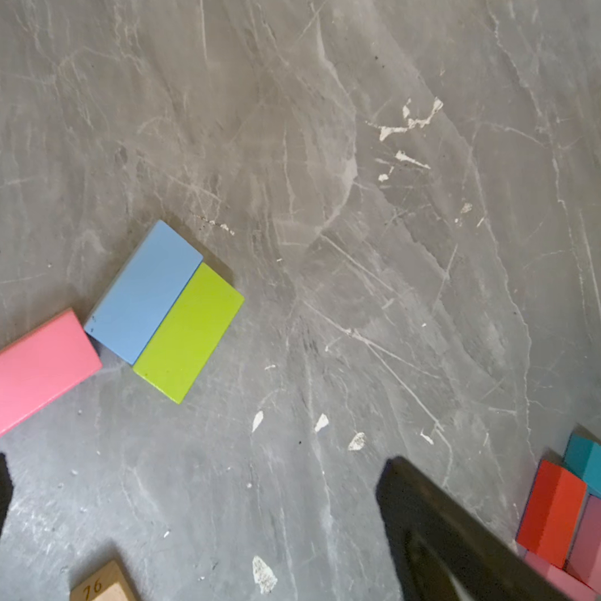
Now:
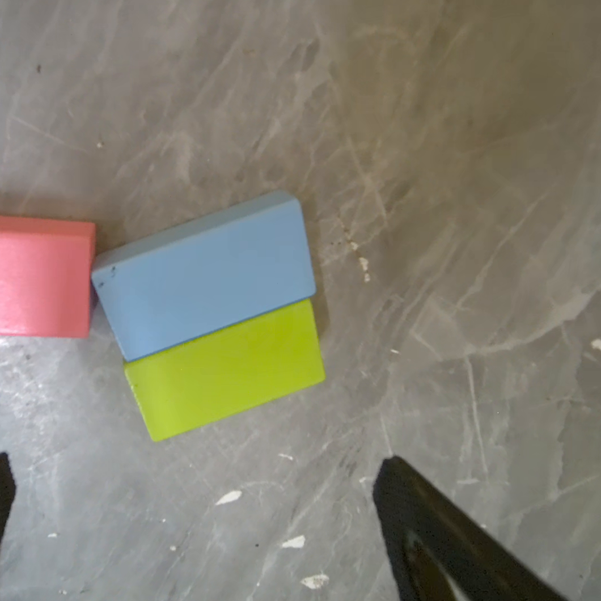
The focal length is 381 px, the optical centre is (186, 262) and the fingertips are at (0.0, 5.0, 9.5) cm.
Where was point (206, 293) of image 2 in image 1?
[148, 296]
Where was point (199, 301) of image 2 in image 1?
[148, 303]
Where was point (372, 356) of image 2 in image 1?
[269, 271]
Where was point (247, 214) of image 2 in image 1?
[142, 243]
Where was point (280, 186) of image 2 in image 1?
[153, 220]
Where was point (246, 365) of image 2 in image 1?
[197, 321]
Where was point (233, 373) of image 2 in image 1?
[193, 330]
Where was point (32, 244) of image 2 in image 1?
[43, 336]
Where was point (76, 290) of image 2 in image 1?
[81, 343]
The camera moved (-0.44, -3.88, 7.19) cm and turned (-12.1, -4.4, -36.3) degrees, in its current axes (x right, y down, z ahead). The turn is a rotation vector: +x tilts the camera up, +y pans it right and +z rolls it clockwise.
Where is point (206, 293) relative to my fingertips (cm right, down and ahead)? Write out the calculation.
Same point in image 1: (148, 296)
Lens distortion: small
With the camera's turn undone = (148, 296) rotated by (12.1, 4.4, 36.3) degrees = (187, 200)
Shift in y = 200 − 293 = -93 px
Pixels from centre = 200 − 262 = -62 px
Depth = (focal length × move down − pixels from centre × move ahead) / shift = (381 × (-3.88) − (-62) × 7.19) / (-93) = (-1478.28 − (-445.78)) / (-93) = -1032.5 / (-93) = 11.1 cm
Right of the camera = (x − centre x) × depth / focal length = (206 − 186) × 11.1 / 381 = 0.6 cm
Down from the camera = (y − centre y) × depth / focal length = (293 − 262) × 11.1 / 381 = 0.9 cm
From the fingertips = (right, down, depth) − fingertips = (0.6, 0.9, 11.1) − (0.0, 5.0, 9.5) = (0.6, -4.1, 1.6) cm
Between the fingers? no
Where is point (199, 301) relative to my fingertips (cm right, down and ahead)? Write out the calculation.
Same point in image 1: (148, 303)
Lens distortion: small
With the camera's turn undone = (148, 303) rotated by (12.1, 4.4, 36.3) degrees = (183, 206)
Shift in y = 206 − 301 = -95 px
Pixels from centre = 206 − 262 = -56 px
Depth = (focal length × move down − pixels from centre × move ahead) / shift = (381 × (-3.88) − (-56) × 7.19) / (-95) = (-1478.28 − (-402.64)) / (-95) = -1075.64 / (-95) = 11.3 cm
Right of the camera = (x − centre x) × depth / focal length = (199 − 186) × 11.3 / 381 = 0.4 cm
Down from the camera = (y − centre y) × depth / focal length = (301 − 262) × 11.3 / 381 = 1.2 cm
From the fingertips = (right, down, depth) − fingertips = (0.4, 1.2, 11.3) − (0.0, 5.0, 9.5) = (0.4, -3.8, 1.8) cm
Between the fingers? no
